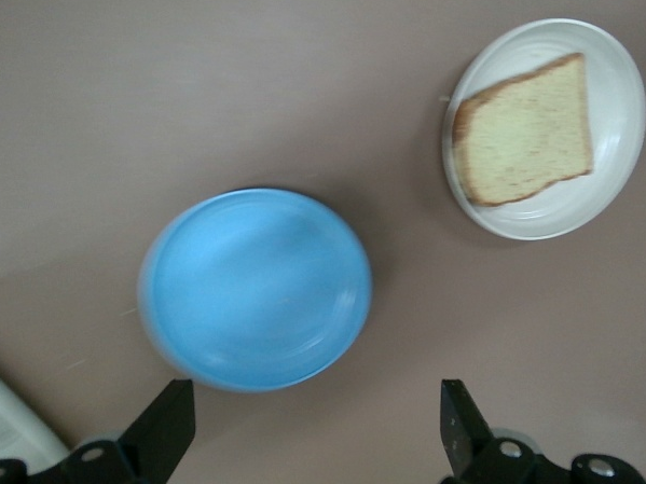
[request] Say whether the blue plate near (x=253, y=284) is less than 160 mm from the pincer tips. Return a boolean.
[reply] false
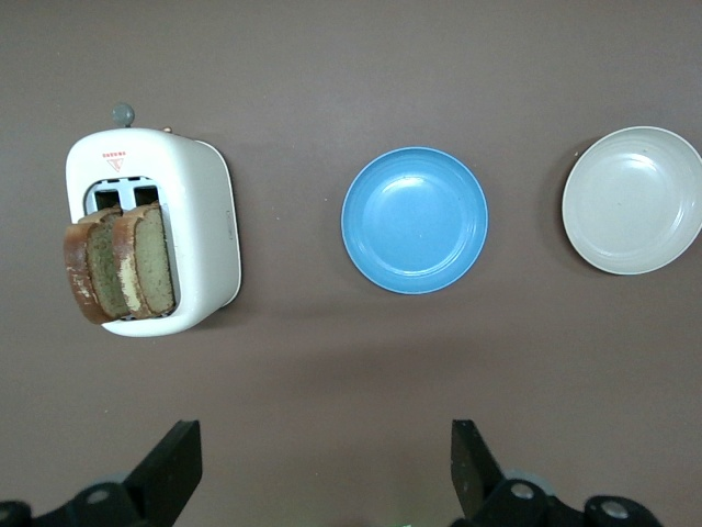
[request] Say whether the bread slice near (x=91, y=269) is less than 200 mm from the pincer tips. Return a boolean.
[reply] false
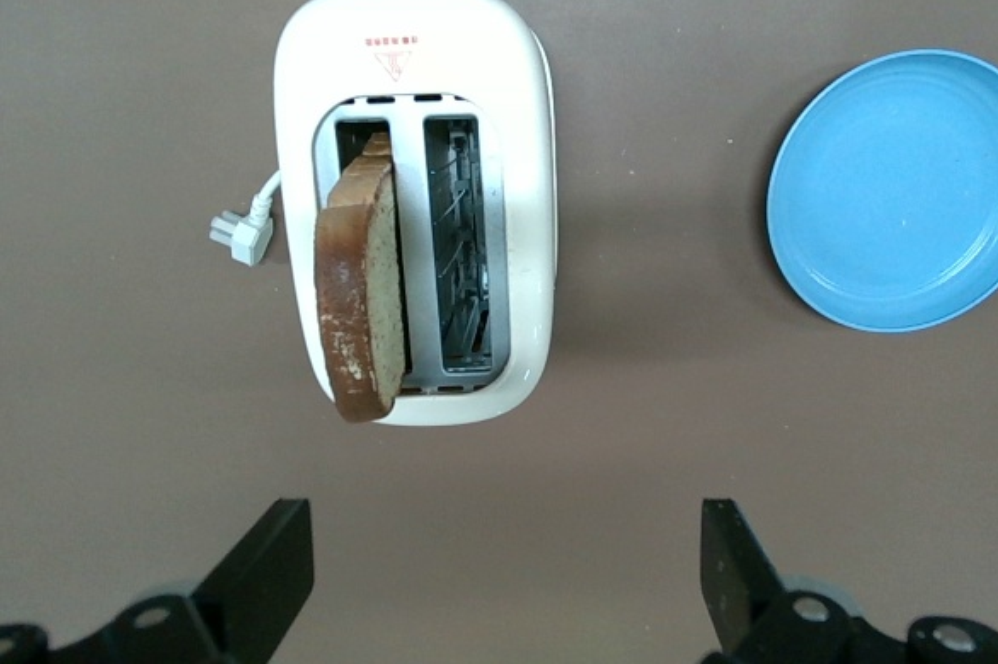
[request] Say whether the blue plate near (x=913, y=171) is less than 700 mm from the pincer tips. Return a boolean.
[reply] true
